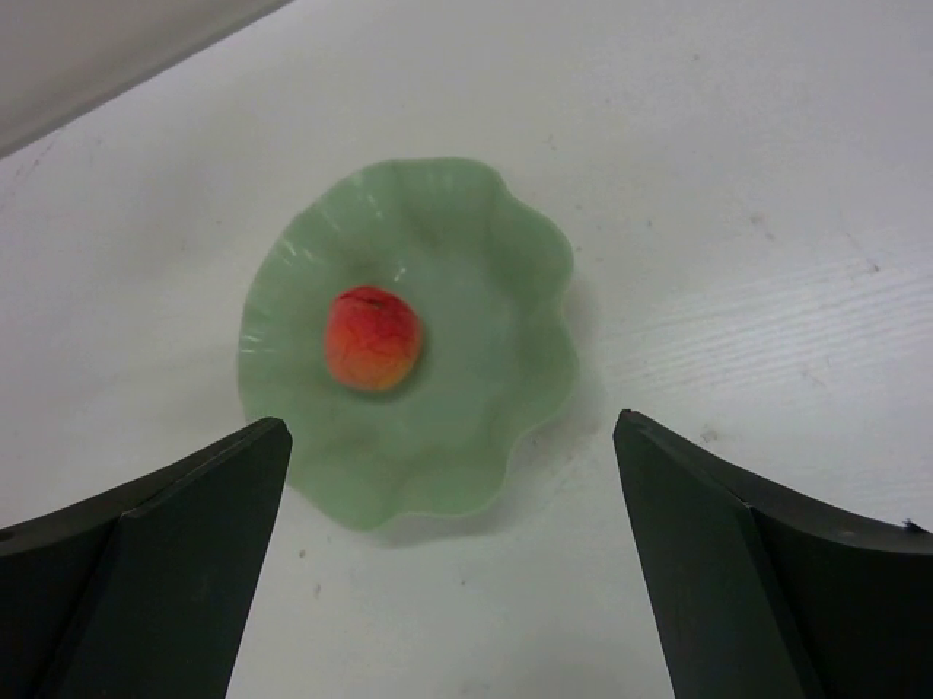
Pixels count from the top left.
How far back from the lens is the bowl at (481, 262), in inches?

15.0 inches

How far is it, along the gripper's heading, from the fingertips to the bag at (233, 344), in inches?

I can't see the bag here.

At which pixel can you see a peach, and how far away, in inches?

(373, 338), 13.8 inches

